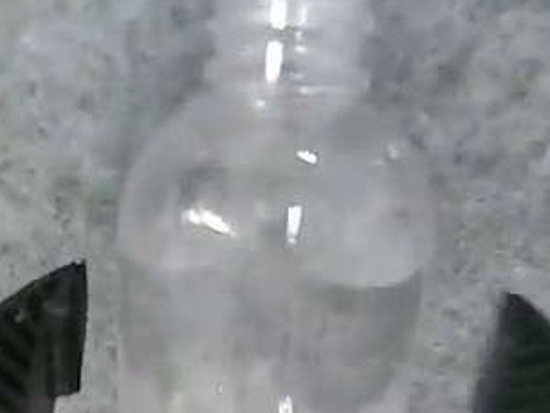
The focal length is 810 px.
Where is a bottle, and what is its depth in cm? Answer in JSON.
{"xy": [278, 226], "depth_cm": 12.8}
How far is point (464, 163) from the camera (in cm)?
13.4
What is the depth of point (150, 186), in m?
0.131
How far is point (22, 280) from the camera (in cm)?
14.0
